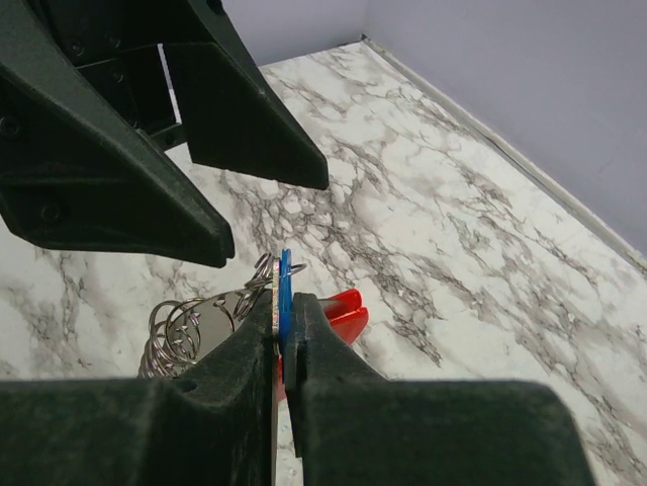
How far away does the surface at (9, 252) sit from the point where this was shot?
I'd estimate 0.458 meters.
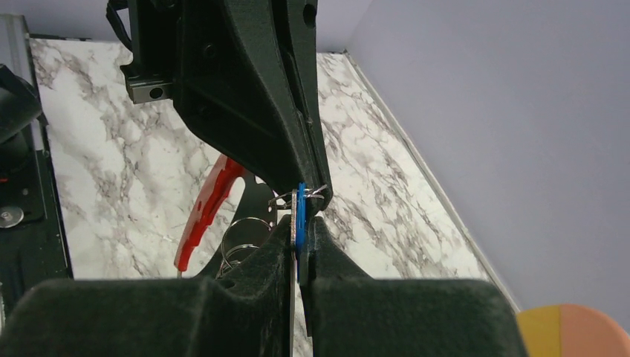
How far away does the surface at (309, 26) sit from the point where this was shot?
I'd estimate 0.132 meters.
